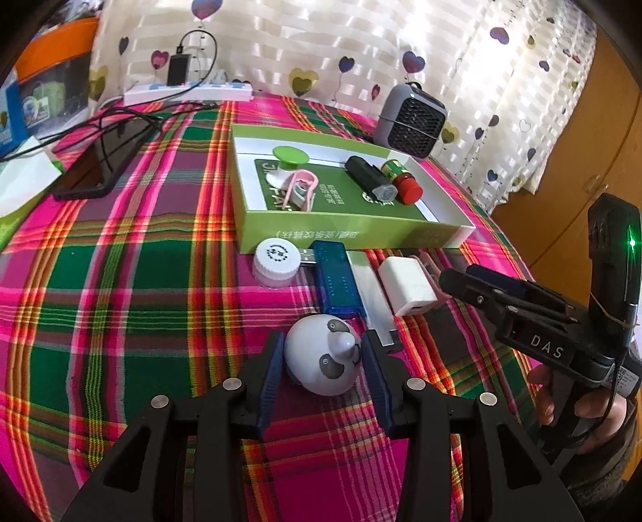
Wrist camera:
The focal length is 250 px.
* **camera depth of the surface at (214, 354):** 4.3 inches.
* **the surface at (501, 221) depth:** 33.8 inches.
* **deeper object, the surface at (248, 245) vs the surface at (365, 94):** The surface at (365, 94).
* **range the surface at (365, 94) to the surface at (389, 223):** 20.7 inches.
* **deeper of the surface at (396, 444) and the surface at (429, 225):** The surface at (429, 225).
